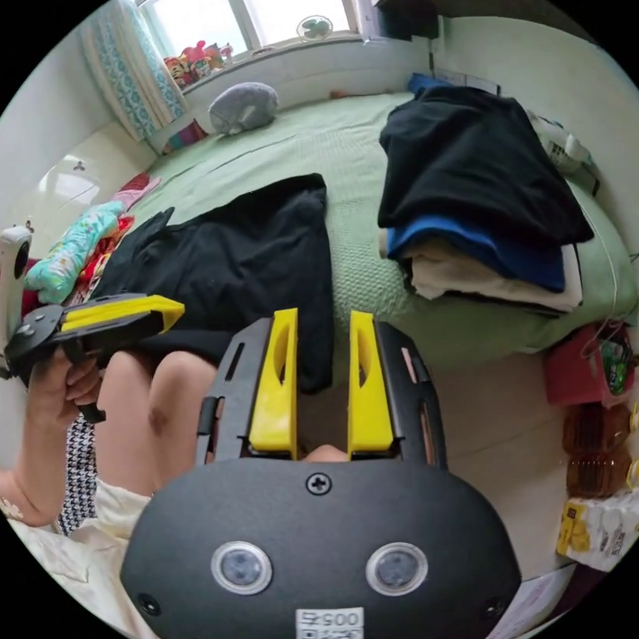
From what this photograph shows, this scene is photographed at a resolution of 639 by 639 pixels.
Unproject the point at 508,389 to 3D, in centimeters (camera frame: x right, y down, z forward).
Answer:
(66.1, 24.3, 55.7)

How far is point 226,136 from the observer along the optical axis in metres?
0.971

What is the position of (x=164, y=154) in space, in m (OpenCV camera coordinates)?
(-1.290, -1.362, 1.199)

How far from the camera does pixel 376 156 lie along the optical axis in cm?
40.7

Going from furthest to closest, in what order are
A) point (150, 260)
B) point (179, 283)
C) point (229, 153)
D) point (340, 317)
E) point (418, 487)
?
point (229, 153), point (150, 260), point (179, 283), point (340, 317), point (418, 487)

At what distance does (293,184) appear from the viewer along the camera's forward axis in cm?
35.7

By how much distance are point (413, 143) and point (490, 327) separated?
25.1 cm

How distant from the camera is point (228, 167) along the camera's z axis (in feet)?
1.999

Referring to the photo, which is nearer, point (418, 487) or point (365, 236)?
point (418, 487)

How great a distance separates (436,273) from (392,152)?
13.1 cm

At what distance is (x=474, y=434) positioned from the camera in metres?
0.535

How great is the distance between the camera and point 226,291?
32.2 centimetres

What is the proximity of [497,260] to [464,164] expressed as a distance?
0.103m

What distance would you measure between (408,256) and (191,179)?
2.990 ft

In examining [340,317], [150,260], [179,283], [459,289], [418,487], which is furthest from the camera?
[150,260]

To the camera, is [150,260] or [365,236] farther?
[150,260]

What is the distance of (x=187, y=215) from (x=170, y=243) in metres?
0.123

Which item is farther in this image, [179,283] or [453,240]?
[179,283]

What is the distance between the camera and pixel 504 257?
145mm

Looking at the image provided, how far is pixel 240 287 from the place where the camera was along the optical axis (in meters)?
0.319

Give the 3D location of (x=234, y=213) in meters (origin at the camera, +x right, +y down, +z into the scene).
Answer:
(-0.172, -0.215, 0.391)

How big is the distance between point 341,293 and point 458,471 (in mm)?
688

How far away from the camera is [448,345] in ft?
0.868
